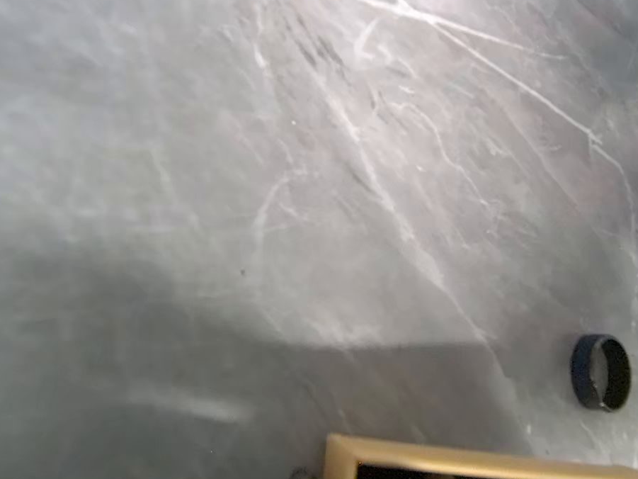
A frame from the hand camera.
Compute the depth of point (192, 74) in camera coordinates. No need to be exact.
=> Approximately 0.09 m
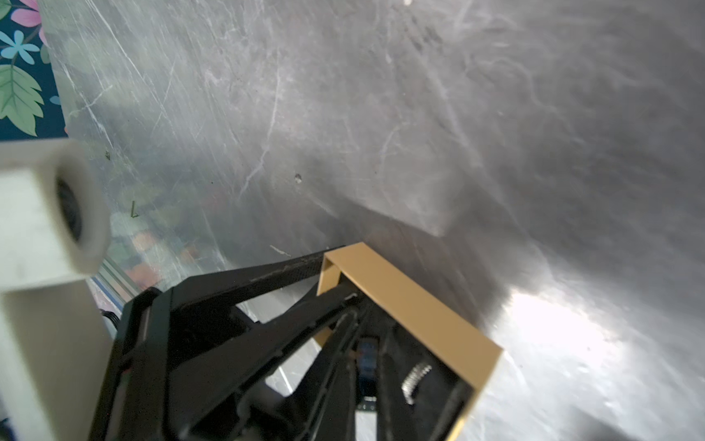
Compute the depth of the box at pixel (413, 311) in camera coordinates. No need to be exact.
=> Approximately 0.12 m
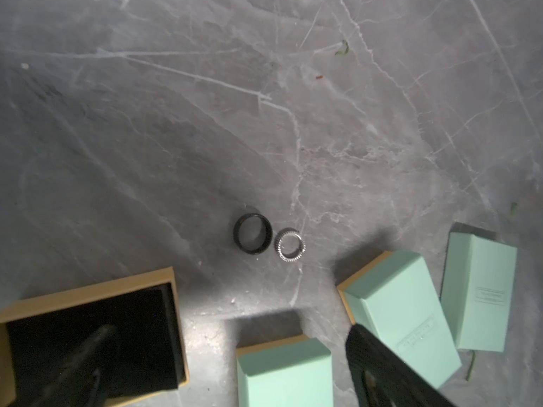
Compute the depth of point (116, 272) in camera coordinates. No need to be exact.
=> Approximately 0.12 m
